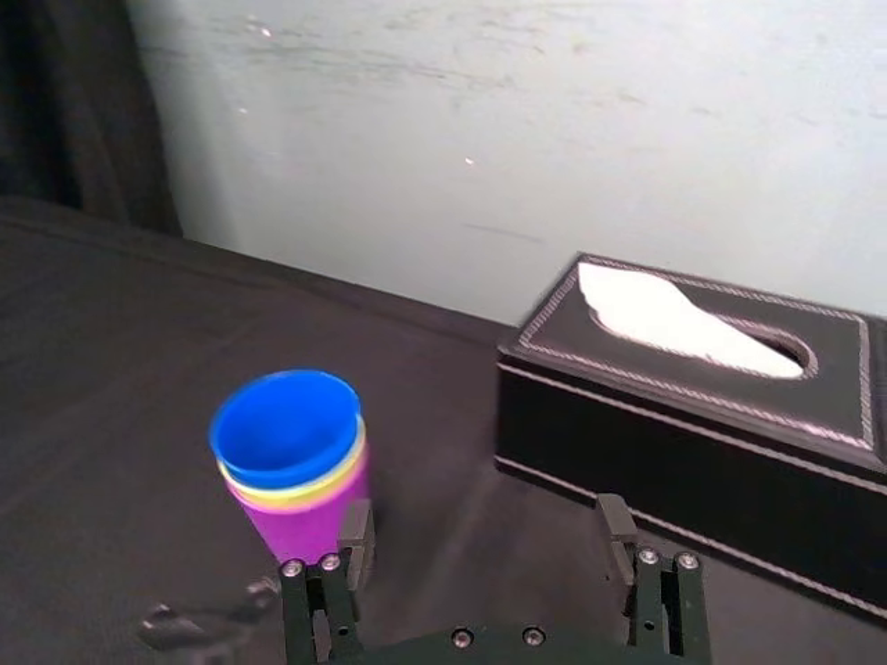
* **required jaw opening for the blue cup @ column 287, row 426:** 6.2 centimeters
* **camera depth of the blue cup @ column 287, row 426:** 26.6 centimeters
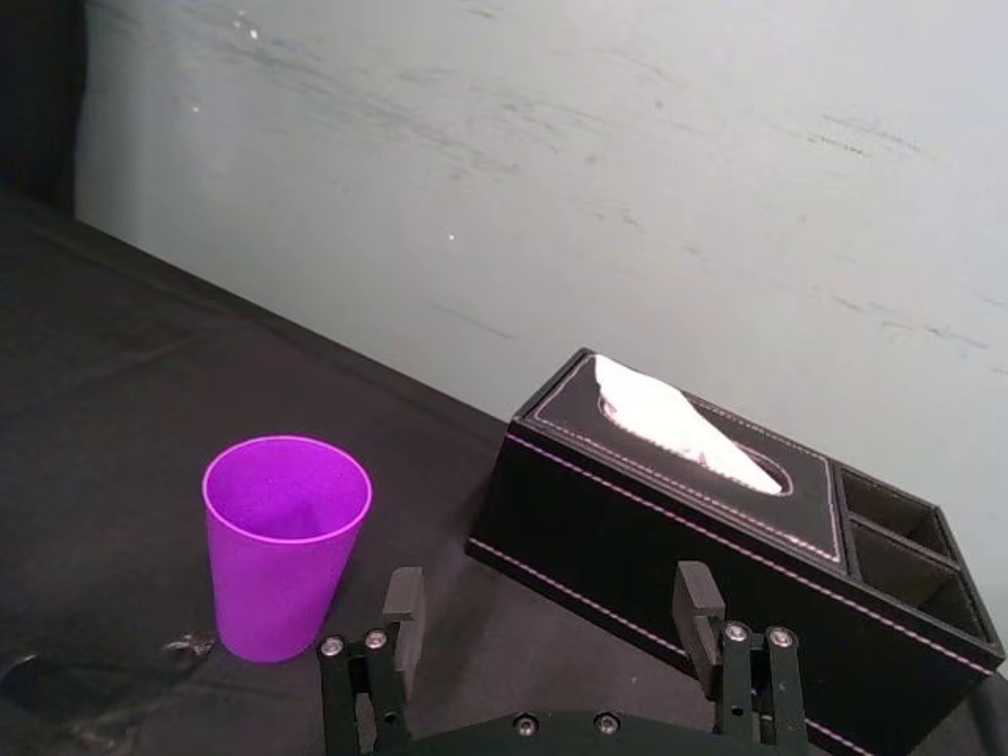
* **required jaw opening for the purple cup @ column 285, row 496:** 5.3 centimeters
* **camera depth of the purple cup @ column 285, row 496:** 28.1 centimeters
